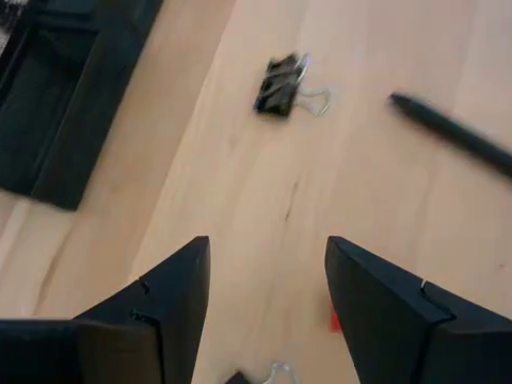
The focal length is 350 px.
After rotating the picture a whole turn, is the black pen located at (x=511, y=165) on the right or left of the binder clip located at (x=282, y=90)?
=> right
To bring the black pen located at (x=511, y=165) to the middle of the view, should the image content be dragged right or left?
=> left
